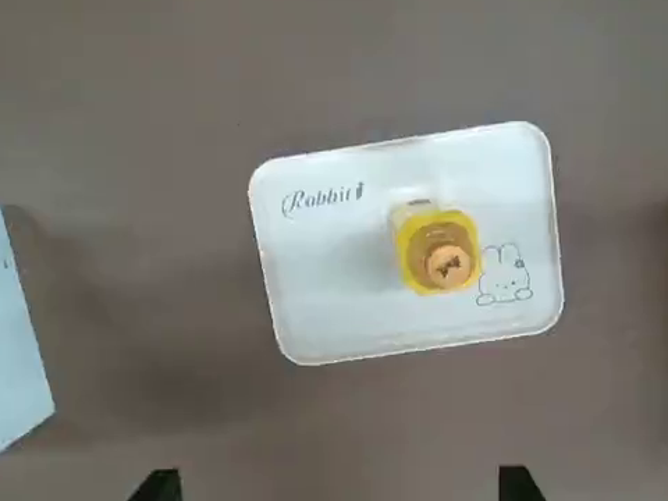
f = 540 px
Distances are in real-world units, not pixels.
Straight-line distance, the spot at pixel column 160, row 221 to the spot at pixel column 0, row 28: 239 millimeters.
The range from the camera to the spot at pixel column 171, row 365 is 602 millimeters.
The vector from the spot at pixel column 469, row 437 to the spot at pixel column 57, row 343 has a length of 469 millimeters.
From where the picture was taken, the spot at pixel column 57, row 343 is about 611 millimeters away.
